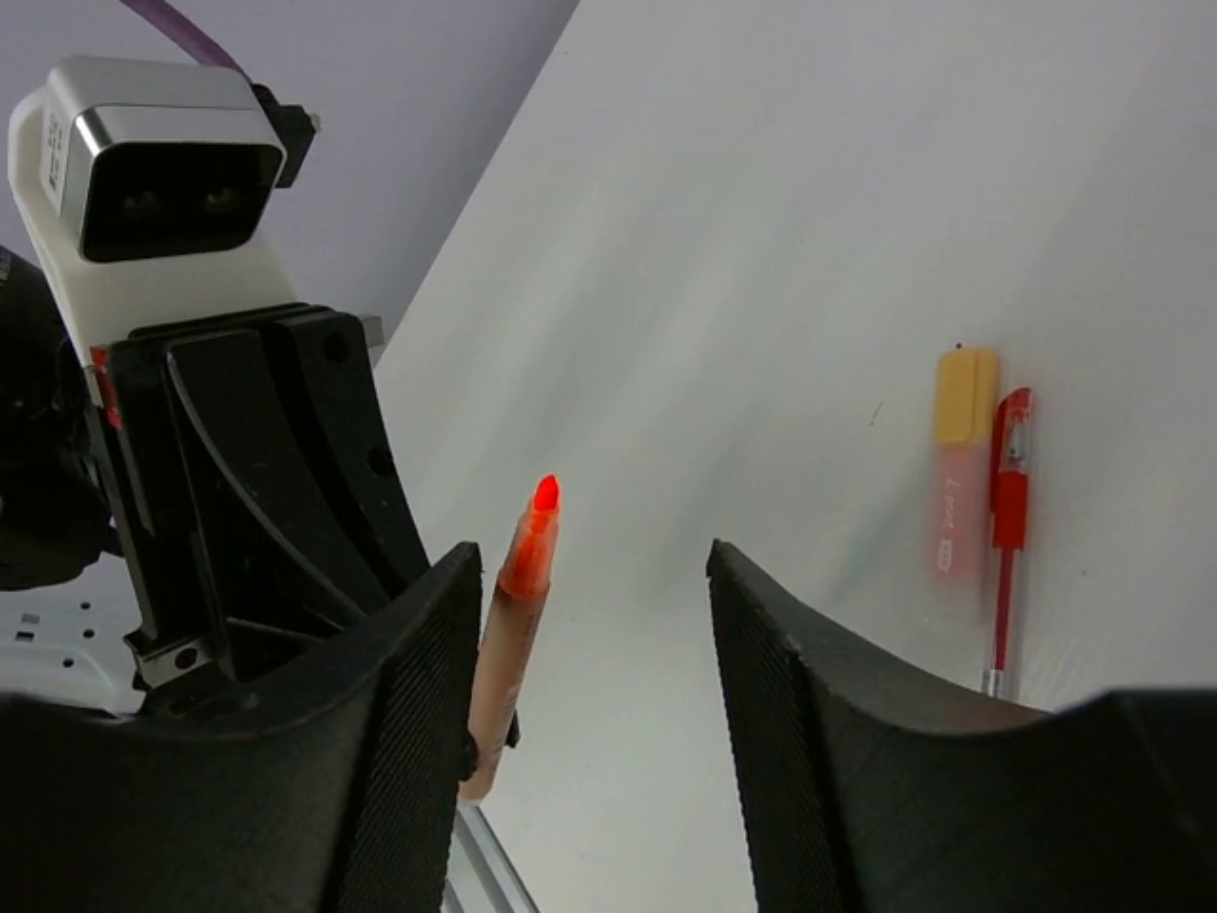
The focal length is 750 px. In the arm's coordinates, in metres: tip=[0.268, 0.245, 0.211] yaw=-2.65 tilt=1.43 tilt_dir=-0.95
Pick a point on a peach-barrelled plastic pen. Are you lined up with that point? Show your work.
Peach-barrelled plastic pen: at (521, 588)
Going straight down, the gripper lands at: (595, 562)
Gap right in the image ≈ -0.009 m
Gap up in the image ≈ -0.006 m
Image right, in the arm's axes = (cos(yaw), sin(yaw)) = (cos(-2.65), sin(-2.65)) = (-0.882, -0.472)
Image up, in the arm's axes = (-sin(yaw), cos(yaw)) = (0.472, -0.882)
Move = gap right · image right + gap up · image up = -0.009 · (-0.882, -0.472) + (-0.006) · (0.472, -0.882) = (0.005, 0.010) m
Goal = tip + move = (0.268, 0.245) + (0.005, 0.010) = (0.273, 0.255) m
Distance to move = √(0.005² + 0.010²) = 0.011 m
Lined up (within 0.02 m)? 0.011 < 0.02, so yes
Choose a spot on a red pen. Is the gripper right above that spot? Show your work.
Red pen: at (1012, 428)
Going straight down, the gripper lands at: (595, 562)
Gap right in the image ≈ 0.051 m
Gap up in the image ≈ 0.100 m
Image right, in the arm's axes = (cos(yaw), sin(yaw)) = (cos(-2.65), sin(-2.65)) = (-0.882, -0.472)
Image up, in the arm's axes = (-sin(yaw), cos(yaw)) = (0.472, -0.882)
Move = gap right · image right + gap up · image up = 0.051 · (-0.882, -0.472) + 0.100 · (0.472, -0.882) = (0.002, -0.112) m
Goal = tip + move = (0.268, 0.245) + (0.002, -0.112) = (0.270, 0.133) m
Distance to move = √(0.002² + (-0.112)²) = 0.112 m
Lined up (within 0.02 m)? 0.112 ≥ 0.02, so no
